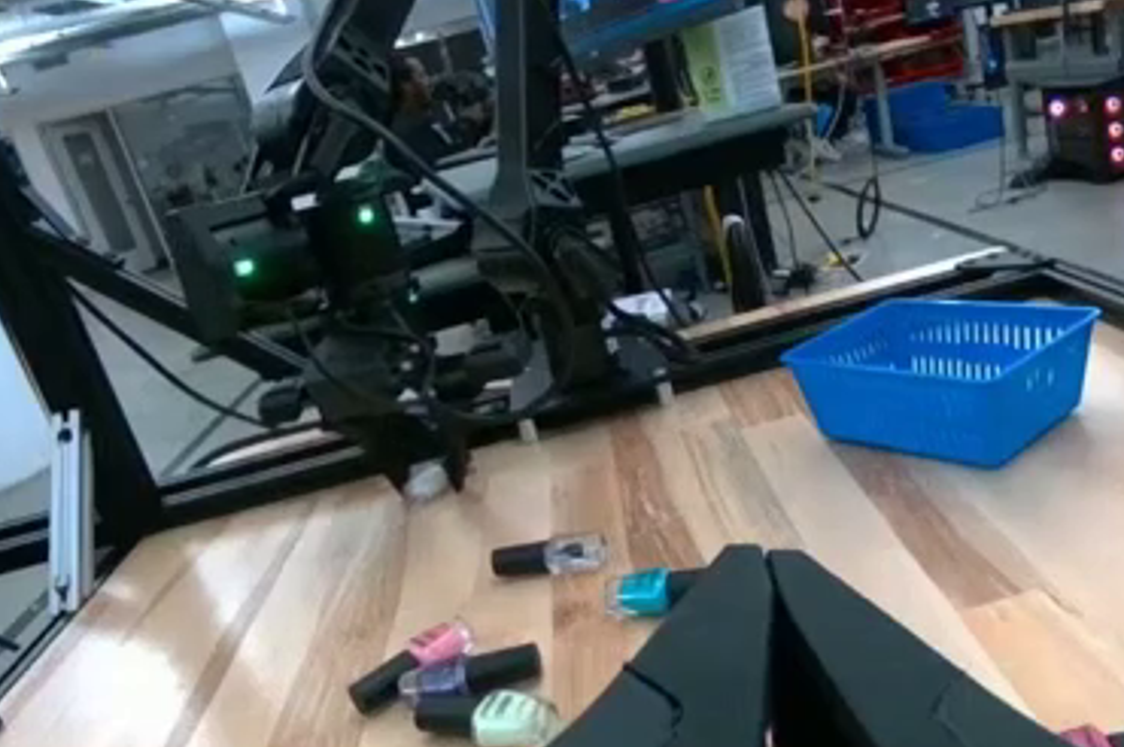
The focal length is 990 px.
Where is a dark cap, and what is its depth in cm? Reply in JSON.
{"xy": [445, 715], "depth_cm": 41.2}
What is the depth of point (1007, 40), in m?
4.902
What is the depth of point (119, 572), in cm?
68.0
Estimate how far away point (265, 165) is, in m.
0.608
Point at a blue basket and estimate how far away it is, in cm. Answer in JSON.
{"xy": [946, 381], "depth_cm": 50.3}
